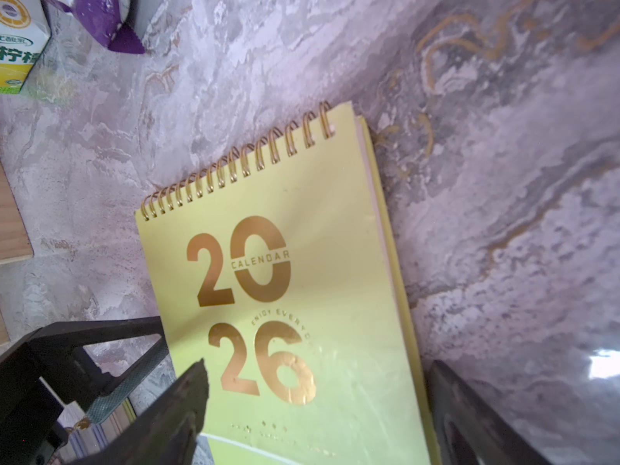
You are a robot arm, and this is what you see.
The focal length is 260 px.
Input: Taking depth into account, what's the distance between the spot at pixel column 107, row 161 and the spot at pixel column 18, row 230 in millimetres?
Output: That's roughly 291mm.
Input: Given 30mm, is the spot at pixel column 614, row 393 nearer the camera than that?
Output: nope
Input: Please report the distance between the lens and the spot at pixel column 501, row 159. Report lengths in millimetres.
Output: About 76mm from the camera.
